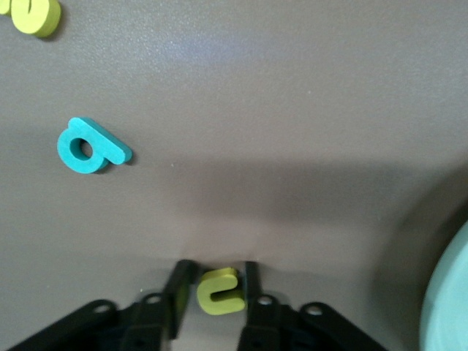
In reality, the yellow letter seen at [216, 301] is 0.8 inches wide.
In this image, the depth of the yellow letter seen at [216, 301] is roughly 6.0 inches.
